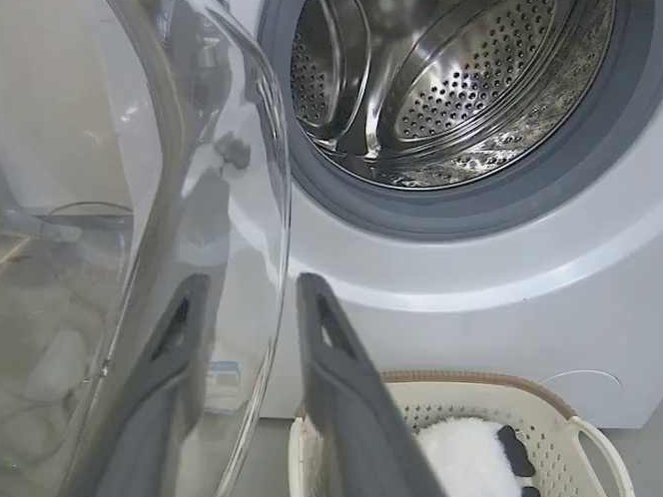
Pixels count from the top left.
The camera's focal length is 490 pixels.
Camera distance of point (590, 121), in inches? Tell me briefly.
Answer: Depth: 18.8 in.
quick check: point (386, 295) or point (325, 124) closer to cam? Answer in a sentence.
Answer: That would be point (386, 295).
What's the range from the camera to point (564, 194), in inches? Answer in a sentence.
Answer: I'd say 19.1 in.
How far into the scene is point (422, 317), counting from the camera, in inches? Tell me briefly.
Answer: Roughly 21.6 in.
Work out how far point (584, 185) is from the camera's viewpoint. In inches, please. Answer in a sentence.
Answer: It's roughly 19.0 in from the lens.
